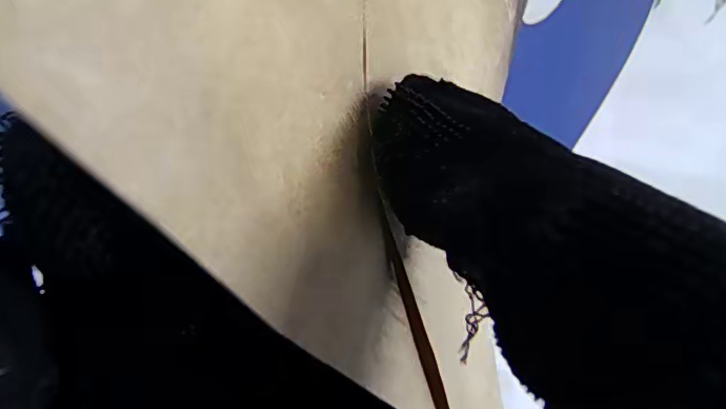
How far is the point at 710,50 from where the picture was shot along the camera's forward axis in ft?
2.146

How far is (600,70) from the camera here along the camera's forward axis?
0.523 feet

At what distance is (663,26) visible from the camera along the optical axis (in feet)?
2.272

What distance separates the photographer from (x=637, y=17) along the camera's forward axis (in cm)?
15.0

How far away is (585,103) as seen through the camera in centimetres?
16.2

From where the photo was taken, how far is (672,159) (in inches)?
22.20

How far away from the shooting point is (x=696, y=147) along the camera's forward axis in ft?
1.866

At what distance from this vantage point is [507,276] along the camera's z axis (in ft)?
0.254
